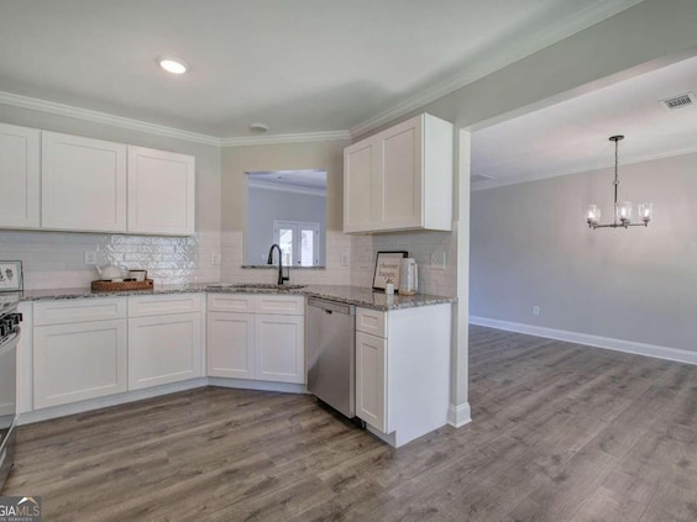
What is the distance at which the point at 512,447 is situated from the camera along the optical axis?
2163mm

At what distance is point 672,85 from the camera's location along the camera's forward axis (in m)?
2.47

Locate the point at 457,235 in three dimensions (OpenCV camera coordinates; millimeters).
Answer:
(784, -185, 2451)

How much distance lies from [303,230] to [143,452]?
18.9ft

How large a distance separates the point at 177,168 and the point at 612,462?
3.90 m

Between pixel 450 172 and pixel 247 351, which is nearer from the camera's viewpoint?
pixel 450 172

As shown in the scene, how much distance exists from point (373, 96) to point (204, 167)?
1.98 metres

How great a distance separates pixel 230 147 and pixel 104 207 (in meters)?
1.35

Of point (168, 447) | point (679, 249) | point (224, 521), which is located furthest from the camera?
point (679, 249)

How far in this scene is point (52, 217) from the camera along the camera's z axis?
2.74 m

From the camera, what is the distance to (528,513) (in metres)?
1.59

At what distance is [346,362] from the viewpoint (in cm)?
243

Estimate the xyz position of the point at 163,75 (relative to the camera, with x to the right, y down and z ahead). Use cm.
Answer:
(-130, -131, 250)

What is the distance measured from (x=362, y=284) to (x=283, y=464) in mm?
1727

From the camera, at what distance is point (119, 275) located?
3.08 m

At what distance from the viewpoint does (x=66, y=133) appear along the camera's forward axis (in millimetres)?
2917

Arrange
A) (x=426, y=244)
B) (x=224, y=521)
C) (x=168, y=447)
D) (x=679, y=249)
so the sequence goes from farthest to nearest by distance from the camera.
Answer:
(x=679, y=249), (x=426, y=244), (x=168, y=447), (x=224, y=521)

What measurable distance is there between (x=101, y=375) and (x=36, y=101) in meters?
2.25

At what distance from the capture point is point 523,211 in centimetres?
542

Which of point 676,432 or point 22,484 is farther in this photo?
point 676,432

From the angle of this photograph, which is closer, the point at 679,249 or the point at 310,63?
the point at 310,63

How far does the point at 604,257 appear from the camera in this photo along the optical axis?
14.9 feet

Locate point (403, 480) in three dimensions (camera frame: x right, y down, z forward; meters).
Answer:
(0.30, 1.18, 1.85)
